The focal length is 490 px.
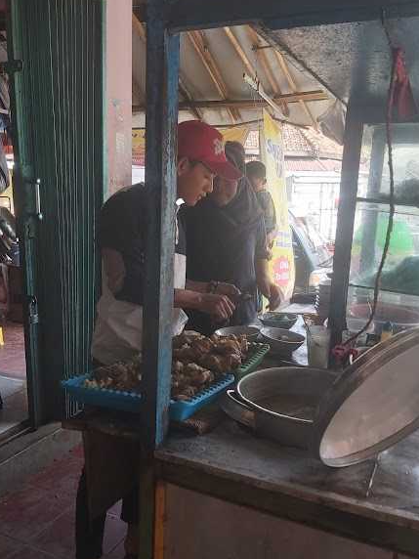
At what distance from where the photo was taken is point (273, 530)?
4.02 feet

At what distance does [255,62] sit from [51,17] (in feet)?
13.2

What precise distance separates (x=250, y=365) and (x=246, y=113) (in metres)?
6.44

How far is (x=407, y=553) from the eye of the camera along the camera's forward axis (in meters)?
1.08

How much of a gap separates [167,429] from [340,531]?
526mm

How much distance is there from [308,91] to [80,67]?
14.2ft

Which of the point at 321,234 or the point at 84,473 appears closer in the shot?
the point at 84,473

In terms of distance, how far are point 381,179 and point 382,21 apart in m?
1.38

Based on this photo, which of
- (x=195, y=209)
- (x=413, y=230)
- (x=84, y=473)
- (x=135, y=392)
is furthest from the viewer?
(x=195, y=209)

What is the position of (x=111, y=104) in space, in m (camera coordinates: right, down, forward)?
(-0.71, -1.27, 3.57)

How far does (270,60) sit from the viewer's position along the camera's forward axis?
21.6 feet

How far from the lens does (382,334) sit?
81.7 inches

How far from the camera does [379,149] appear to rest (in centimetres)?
229

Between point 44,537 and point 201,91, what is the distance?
6.36 m

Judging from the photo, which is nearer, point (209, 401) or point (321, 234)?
point (209, 401)

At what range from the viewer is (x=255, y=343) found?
86.5 inches

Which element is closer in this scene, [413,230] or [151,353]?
[151,353]

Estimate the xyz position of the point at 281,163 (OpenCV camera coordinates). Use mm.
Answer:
(1040, -1664, 7067)

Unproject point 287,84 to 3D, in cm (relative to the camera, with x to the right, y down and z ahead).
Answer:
(109, -273, 691)

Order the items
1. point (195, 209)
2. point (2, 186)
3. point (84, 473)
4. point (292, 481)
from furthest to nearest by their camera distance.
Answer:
point (2, 186)
point (195, 209)
point (84, 473)
point (292, 481)

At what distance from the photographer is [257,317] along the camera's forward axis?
312cm

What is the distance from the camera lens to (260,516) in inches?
48.7

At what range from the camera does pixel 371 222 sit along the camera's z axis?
7.63 feet
